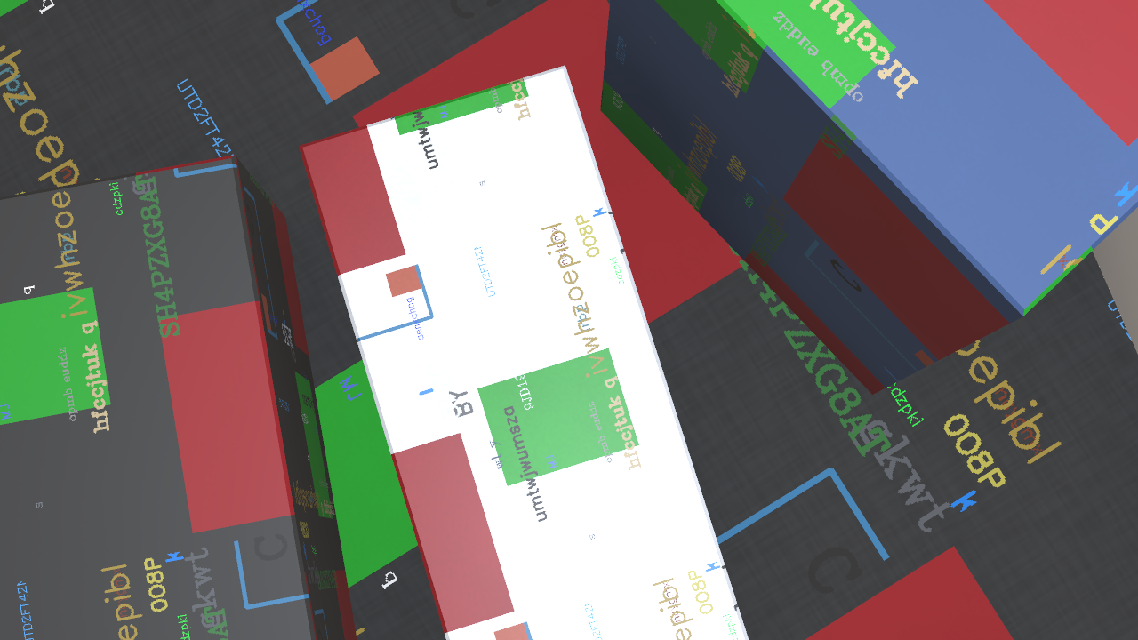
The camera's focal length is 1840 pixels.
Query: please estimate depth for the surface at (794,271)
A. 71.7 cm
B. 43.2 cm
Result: B.
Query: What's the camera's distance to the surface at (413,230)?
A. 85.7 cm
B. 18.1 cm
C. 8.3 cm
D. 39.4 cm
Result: D.
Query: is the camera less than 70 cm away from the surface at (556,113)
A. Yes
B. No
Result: A.
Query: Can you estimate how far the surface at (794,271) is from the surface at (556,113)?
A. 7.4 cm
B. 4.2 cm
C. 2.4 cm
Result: A.
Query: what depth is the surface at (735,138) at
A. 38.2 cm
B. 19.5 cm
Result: A.
